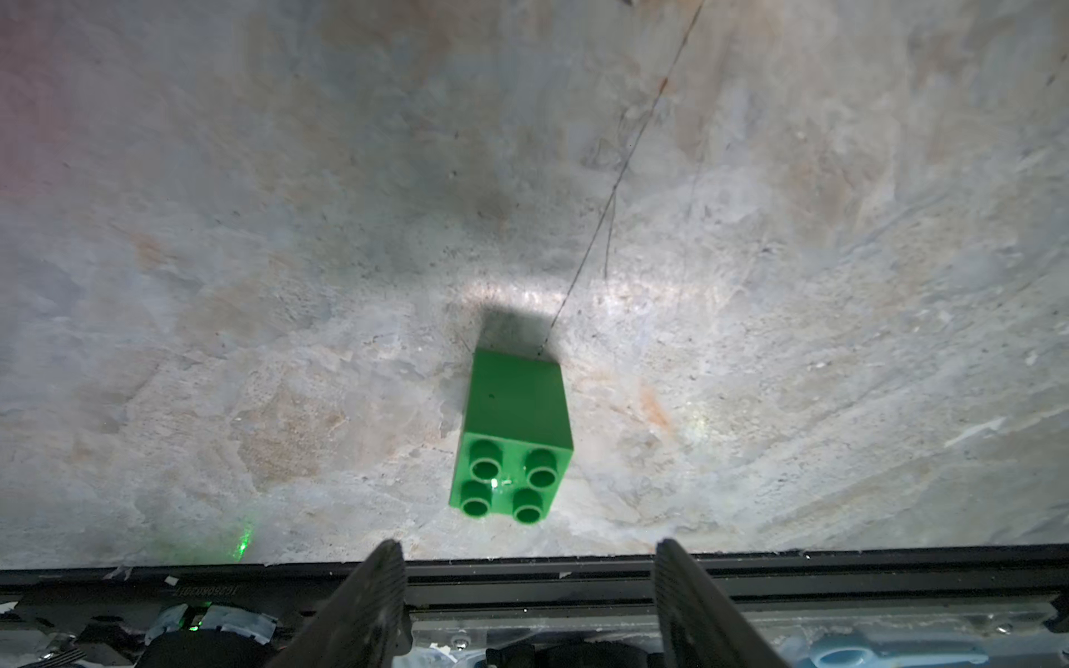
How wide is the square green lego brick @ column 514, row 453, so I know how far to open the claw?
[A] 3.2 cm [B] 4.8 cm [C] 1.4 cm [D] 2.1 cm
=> A
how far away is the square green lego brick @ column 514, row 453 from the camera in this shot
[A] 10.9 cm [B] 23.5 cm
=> A
